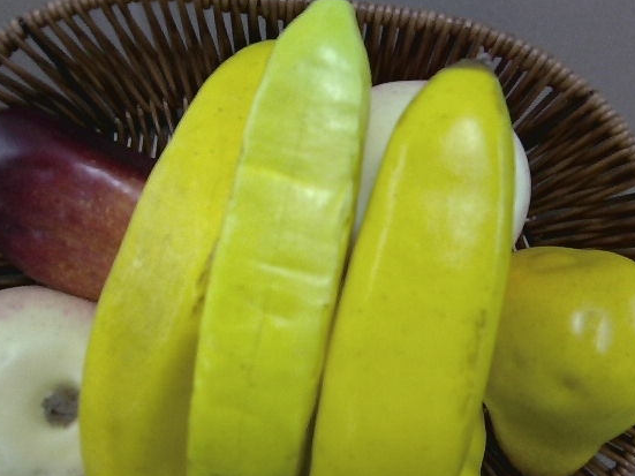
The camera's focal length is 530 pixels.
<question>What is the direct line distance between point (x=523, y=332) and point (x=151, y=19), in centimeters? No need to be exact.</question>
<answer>17 centimeters</answer>
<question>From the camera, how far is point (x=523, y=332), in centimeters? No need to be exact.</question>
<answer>17 centimeters</answer>
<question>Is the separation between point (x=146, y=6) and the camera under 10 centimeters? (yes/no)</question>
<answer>no</answer>
